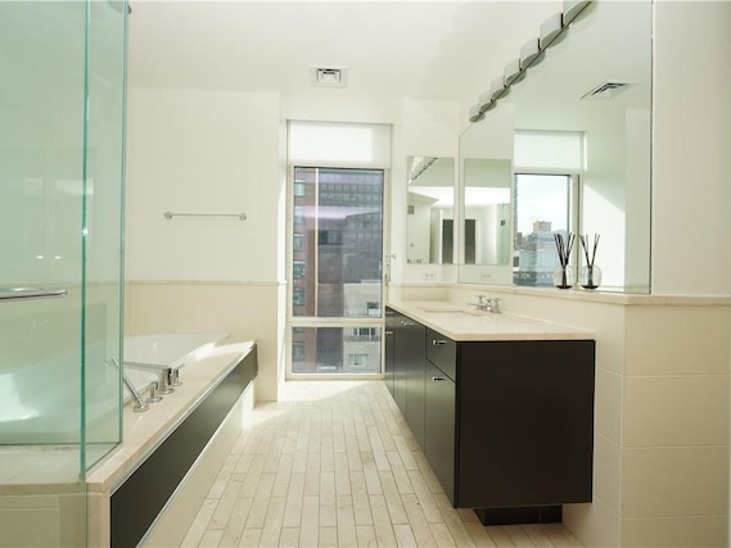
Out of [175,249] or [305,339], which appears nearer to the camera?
[175,249]

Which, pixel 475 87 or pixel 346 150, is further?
pixel 346 150

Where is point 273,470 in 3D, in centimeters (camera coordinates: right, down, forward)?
(-48, 102, 200)

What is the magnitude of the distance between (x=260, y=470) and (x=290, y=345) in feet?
5.76

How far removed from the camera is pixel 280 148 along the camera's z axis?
320 centimetres

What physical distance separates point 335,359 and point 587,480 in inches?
100

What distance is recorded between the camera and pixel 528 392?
1.46 meters

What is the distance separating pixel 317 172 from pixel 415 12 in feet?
5.95

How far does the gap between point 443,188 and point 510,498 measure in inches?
90.6

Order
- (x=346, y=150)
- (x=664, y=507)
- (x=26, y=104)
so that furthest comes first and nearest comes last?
(x=346, y=150), (x=664, y=507), (x=26, y=104)

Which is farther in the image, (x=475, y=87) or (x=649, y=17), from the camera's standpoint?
(x=475, y=87)

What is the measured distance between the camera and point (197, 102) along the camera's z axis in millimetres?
3024

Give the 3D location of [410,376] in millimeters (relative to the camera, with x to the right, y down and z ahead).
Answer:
(252, 586, 2225)

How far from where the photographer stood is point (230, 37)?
2.39 metres

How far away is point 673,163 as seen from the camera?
53.4 inches

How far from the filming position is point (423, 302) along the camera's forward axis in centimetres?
313

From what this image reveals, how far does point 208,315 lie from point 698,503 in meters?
2.95

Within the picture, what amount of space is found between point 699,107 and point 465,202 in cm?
167

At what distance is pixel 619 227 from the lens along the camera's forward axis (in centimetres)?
152

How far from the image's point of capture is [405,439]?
2.40 metres

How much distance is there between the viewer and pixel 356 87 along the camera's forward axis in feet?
9.63

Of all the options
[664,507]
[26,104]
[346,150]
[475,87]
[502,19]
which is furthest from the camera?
[346,150]

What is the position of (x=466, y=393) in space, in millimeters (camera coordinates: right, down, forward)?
(368, 438, 1439)
